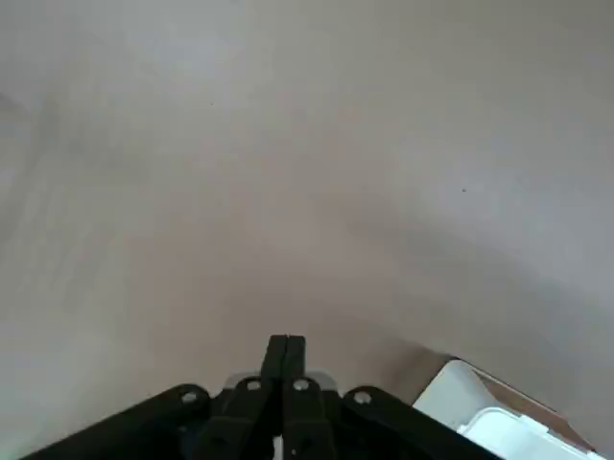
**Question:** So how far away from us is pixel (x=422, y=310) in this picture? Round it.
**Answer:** 19 in or so.

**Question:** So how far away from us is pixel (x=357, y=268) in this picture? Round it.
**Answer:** 18 in or so.

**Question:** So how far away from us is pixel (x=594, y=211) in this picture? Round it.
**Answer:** 17 in or so.

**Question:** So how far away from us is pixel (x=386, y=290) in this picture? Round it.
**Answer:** 18 in or so.

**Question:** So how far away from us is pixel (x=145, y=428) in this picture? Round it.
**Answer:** 4 in or so.

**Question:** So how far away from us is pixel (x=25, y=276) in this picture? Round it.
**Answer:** 18 in or so.

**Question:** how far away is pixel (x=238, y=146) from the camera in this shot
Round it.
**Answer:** Pixel (x=238, y=146) sits about 16 in away.

